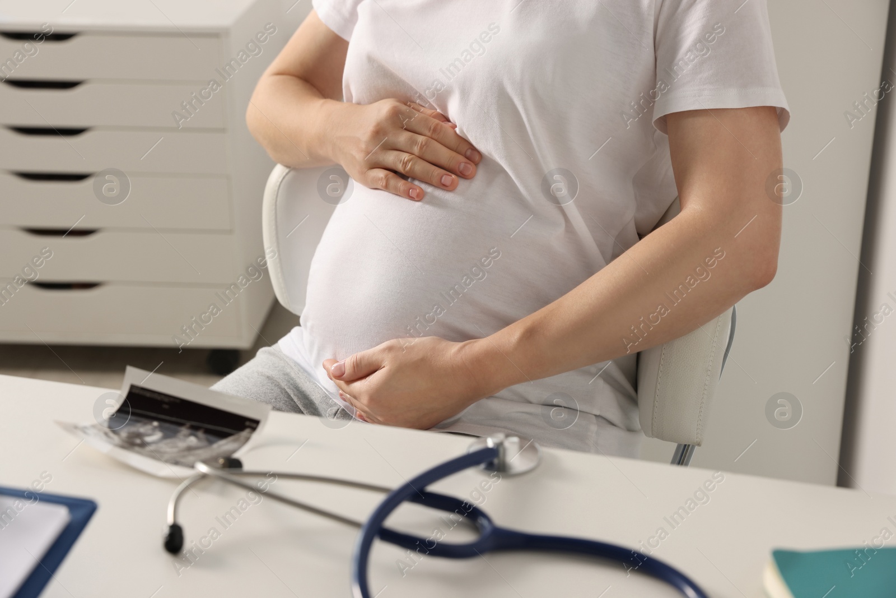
1. Find the depth of the white office chair. I need it in centimetres.
127.6
2. How much distance separates the camera from the stethoscope chest piece, in centimetres?
96.7
3. The stethoscope chest piece located at x=509, y=453 from the white office chair located at x=659, y=366, distance, in centimetres?
36.2
